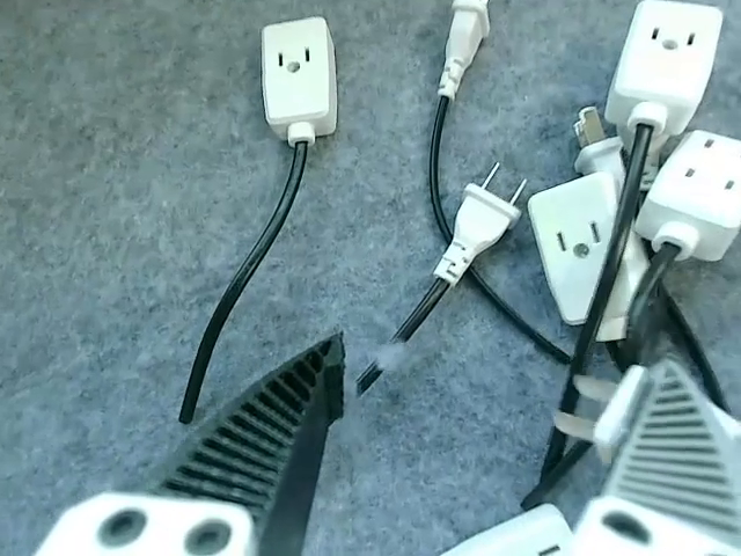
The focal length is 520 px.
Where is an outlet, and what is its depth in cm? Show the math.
Position in the image: (665, 66)
Edge pixels: (622, 53), (707, 78)
Apparent size = √((707 - 622)² + (78 - 53)²) = 89 px
Real size ≈ 2.9 cm
Depth = focal length × real size / apparent size = 520 × 2.9 / 89 = 16.9 cm
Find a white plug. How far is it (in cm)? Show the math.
Position in the image: (299, 72)
Edge pixels: (263, 84), (336, 79)
Apparent size = √((336 - 263)² + (84 - 79)²) = 73 px
Real size ≈ 3.2 cm
Depth = focal length × real size / apparent size = 520 × 3.2 / 73 = 22.8 cm
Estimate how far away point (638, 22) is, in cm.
18.5
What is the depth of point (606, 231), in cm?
18.0
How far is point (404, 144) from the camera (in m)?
0.23
